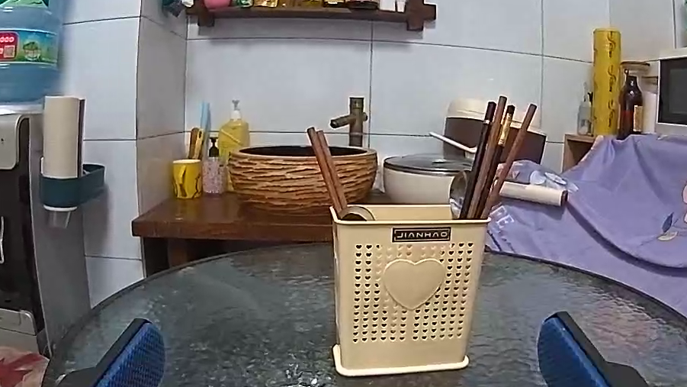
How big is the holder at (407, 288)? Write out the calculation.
Real size ≈ 16.7 cm
Edge pixels: (409, 205), (410, 371)
Apparent size = √((410 − 409)² + (371 − 205)²) = 166 px
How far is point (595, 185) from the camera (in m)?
1.134
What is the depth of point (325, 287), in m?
0.665
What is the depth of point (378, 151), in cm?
148.8
